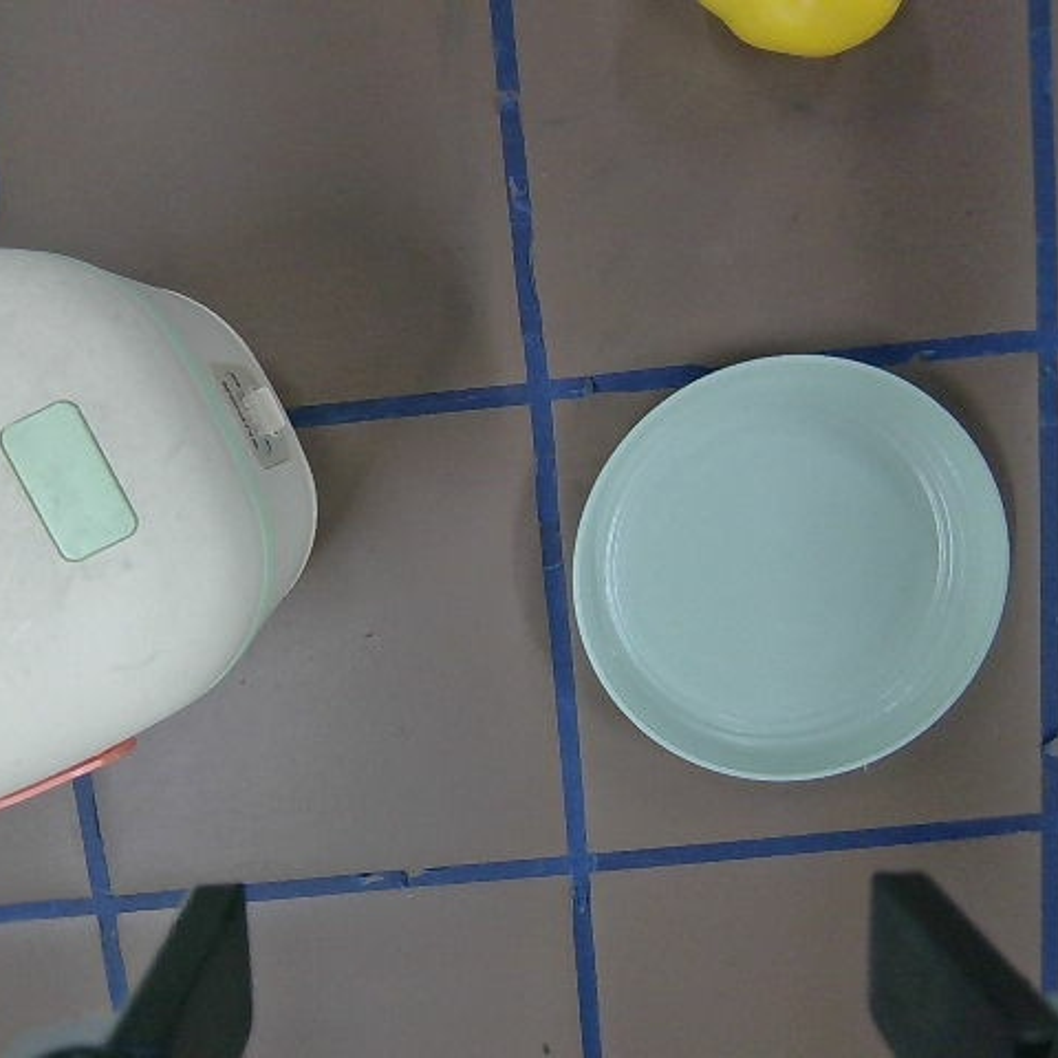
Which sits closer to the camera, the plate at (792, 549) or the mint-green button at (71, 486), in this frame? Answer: It looks like the mint-green button is nearer.
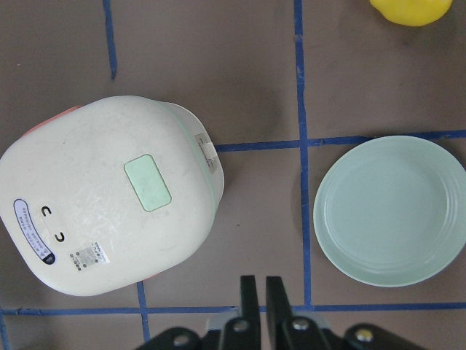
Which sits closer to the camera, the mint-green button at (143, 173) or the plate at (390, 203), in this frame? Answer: It looks like the mint-green button is nearer.
